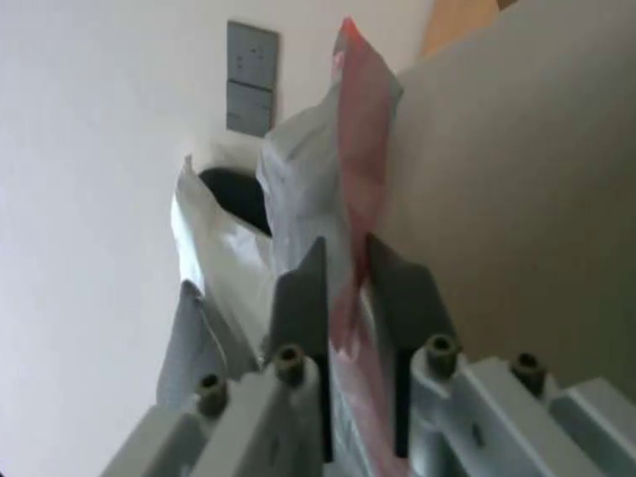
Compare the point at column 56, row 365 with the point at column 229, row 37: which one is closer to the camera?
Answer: the point at column 229, row 37
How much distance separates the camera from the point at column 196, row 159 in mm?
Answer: 885 millimeters
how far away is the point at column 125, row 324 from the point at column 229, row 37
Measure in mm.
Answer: 854 millimeters
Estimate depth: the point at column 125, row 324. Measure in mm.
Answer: 1280 millimeters
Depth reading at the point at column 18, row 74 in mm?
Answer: 802 millimeters
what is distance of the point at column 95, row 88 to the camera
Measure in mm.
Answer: 806 millimeters
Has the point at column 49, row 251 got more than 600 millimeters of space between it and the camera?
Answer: yep
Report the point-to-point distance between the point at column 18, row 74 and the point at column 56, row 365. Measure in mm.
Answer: 1006 millimeters
